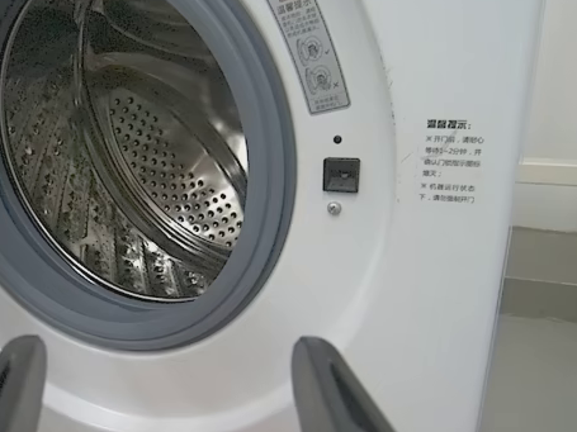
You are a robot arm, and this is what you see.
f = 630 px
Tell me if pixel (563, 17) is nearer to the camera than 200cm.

yes

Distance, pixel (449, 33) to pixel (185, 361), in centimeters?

31cm

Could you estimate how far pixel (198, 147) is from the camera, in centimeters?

76cm

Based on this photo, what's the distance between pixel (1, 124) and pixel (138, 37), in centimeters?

22cm

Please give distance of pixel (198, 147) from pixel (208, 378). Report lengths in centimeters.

34cm

